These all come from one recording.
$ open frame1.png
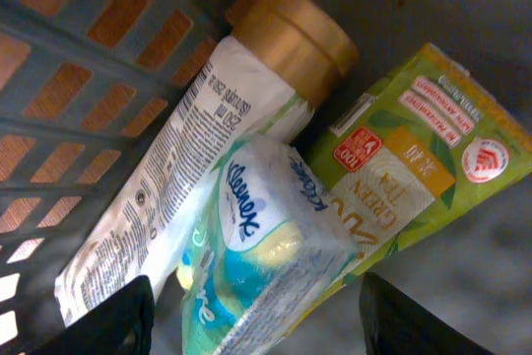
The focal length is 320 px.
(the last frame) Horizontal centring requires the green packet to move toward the left.
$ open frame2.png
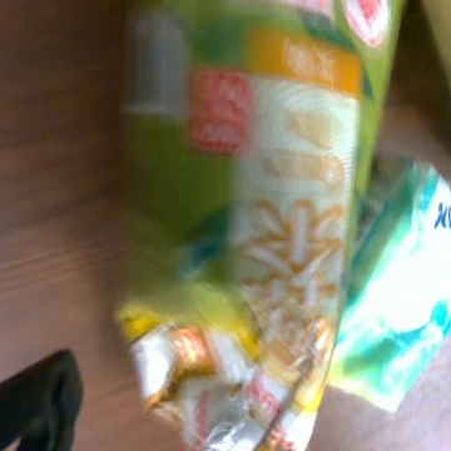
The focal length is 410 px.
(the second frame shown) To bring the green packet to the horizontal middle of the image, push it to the left.
